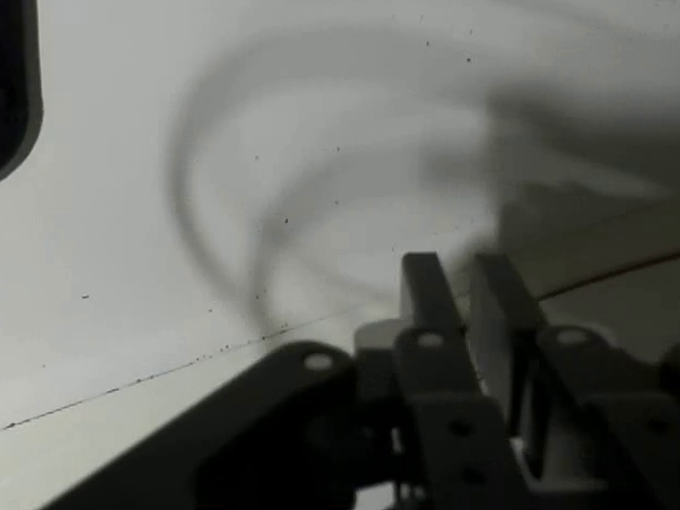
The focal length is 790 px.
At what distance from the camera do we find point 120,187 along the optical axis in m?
0.299

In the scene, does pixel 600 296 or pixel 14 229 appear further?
pixel 600 296

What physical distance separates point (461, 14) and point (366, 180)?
0.250 ft

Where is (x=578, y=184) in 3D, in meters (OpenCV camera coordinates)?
(0.109, -0.032, 0.364)

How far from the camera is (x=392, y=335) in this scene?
0.354 metres

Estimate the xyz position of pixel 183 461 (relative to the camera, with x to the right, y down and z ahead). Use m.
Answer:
(-0.019, 0.025, 0.099)

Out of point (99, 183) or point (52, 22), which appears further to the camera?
point (99, 183)

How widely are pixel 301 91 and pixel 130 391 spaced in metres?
0.151

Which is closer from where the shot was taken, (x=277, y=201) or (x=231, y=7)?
(x=231, y=7)

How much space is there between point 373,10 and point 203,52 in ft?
0.213

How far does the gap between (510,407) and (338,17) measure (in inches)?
7.35

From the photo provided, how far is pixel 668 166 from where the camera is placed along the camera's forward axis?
374mm

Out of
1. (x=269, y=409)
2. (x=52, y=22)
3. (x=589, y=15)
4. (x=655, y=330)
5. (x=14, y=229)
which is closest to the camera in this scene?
(x=269, y=409)

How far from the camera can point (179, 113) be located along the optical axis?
0.290 meters

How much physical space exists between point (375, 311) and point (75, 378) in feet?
0.437

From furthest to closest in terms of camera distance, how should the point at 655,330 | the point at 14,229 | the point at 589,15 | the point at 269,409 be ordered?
the point at 655,330
the point at 589,15
the point at 14,229
the point at 269,409

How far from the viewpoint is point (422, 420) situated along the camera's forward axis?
0.101 metres

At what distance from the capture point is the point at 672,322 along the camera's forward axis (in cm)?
35.5

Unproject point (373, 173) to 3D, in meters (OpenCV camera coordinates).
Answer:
(0.014, -0.034, 0.329)

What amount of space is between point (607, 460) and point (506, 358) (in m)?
0.046

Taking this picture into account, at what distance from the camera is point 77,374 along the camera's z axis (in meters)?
0.336

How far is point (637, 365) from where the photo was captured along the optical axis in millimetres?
125

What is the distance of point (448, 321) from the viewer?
137 millimetres
